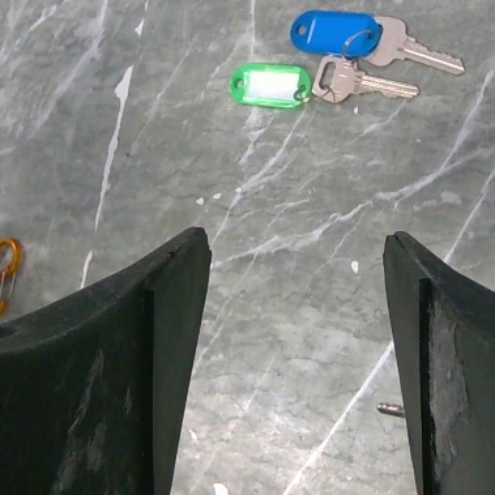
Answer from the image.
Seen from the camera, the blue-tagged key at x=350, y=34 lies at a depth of 0.252 m.
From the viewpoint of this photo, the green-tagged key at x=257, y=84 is 0.272 m away.
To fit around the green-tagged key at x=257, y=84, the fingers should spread 0.022 m.
